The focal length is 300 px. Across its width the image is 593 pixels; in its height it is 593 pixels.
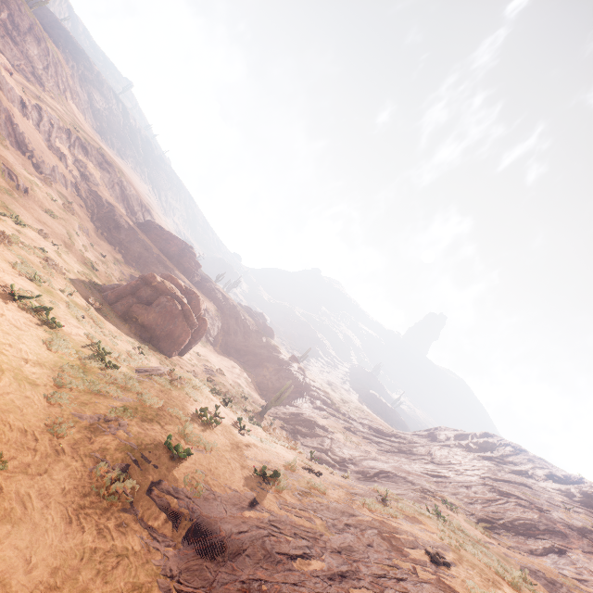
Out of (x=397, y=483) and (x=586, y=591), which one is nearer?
(x=586, y=591)

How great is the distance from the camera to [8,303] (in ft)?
30.0

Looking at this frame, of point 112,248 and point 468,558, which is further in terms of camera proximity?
point 112,248

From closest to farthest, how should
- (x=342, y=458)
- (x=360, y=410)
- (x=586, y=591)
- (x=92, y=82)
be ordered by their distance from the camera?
(x=586, y=591)
(x=342, y=458)
(x=360, y=410)
(x=92, y=82)

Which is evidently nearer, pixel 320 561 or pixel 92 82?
pixel 320 561

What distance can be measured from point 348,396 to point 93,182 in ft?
204

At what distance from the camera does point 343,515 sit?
8.28 meters

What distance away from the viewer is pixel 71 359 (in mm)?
9414

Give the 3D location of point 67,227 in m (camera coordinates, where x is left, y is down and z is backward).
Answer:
(21.78, -6.56, -28.16)

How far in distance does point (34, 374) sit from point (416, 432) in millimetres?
65234

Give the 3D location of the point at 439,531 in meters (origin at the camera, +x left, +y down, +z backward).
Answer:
(-4.79, 7.87, -9.93)

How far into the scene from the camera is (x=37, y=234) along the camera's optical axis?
21141 millimetres

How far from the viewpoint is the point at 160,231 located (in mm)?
51219

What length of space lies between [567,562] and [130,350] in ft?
86.7

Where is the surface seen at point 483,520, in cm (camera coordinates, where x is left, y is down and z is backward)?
(-1222, 1465, -1941)

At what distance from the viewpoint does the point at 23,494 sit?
184 inches

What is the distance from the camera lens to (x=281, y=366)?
5369cm

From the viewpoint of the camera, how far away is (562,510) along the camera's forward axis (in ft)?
74.7

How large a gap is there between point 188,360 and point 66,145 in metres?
38.7

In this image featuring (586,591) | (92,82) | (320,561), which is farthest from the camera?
(92,82)

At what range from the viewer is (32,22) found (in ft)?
164

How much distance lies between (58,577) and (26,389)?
419 cm

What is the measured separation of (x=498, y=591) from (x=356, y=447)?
1167 inches
